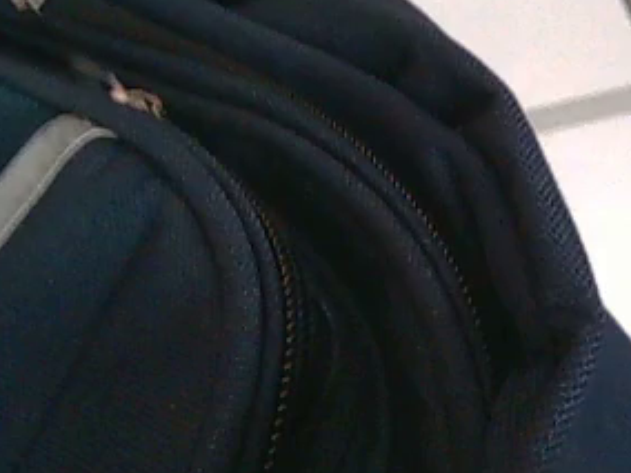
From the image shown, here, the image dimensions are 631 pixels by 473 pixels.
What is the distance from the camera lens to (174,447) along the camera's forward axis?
169 millimetres

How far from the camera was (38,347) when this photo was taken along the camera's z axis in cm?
18.1

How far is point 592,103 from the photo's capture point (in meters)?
0.31

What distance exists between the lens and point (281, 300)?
178 mm

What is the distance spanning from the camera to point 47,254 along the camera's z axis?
0.622ft

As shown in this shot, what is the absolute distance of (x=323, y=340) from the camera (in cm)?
18.2

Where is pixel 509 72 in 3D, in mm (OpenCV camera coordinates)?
(71, -60, 313)

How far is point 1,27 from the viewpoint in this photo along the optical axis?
0.26 m

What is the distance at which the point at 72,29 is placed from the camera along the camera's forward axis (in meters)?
0.24

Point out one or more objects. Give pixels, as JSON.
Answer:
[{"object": "navy blue fabric backpack", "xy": [96, 351]}]
